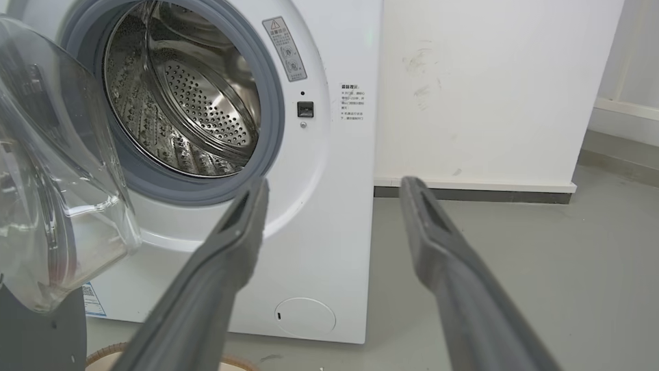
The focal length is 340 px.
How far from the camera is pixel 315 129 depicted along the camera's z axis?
470mm

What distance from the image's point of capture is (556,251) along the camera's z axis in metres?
0.915

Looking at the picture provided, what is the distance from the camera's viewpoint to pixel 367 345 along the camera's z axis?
0.687 metres

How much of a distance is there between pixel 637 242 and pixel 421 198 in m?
1.191

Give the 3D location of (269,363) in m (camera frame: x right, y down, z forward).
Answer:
(-0.115, 0.340, 0.660)

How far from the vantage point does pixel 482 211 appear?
3.550 feet

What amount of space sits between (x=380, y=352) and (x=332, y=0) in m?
0.625

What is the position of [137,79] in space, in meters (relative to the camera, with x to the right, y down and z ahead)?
(-0.444, -0.245, 0.759)

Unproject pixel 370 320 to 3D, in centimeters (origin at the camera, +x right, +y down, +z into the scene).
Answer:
(8.7, 28.9, 73.8)

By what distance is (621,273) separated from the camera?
32.85 inches

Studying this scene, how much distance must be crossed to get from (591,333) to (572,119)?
603mm

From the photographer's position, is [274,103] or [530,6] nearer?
[274,103]

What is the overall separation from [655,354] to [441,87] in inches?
30.03

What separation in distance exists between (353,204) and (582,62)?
859 millimetres

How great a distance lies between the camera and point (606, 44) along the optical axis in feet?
2.862

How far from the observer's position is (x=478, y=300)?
7.2 cm

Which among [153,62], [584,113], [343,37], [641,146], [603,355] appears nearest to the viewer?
[343,37]

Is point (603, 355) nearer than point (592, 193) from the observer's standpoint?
Yes

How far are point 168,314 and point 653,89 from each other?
1.841 metres

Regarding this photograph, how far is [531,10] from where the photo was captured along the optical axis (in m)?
0.855

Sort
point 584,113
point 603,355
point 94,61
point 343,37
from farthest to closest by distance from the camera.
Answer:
point 584,113 → point 603,355 → point 94,61 → point 343,37

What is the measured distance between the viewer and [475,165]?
1.070 m

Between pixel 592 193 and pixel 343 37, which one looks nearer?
pixel 343 37
